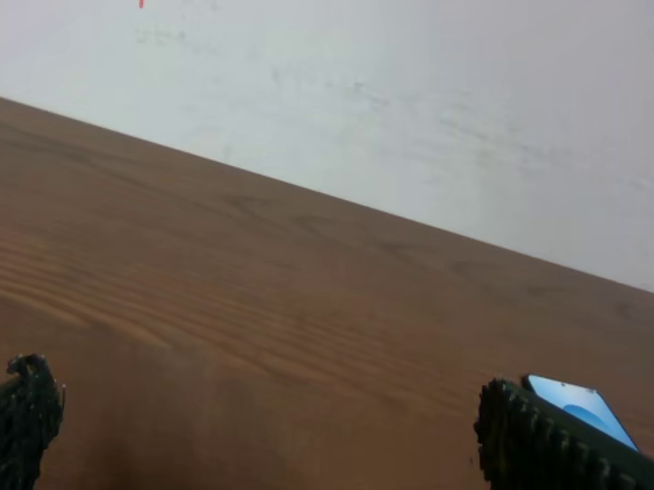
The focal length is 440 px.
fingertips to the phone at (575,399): 40.4 cm.
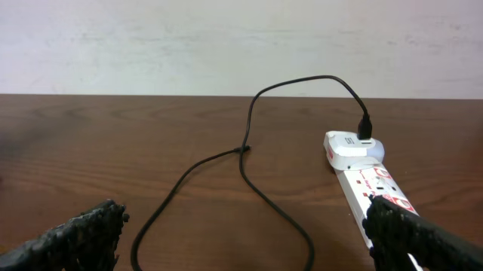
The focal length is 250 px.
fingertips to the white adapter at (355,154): 26.7 cm.
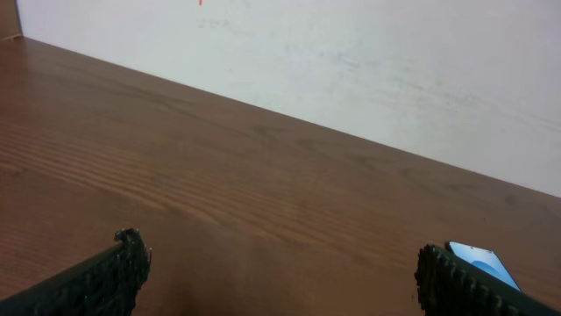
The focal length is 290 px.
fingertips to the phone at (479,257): 40.3 cm.
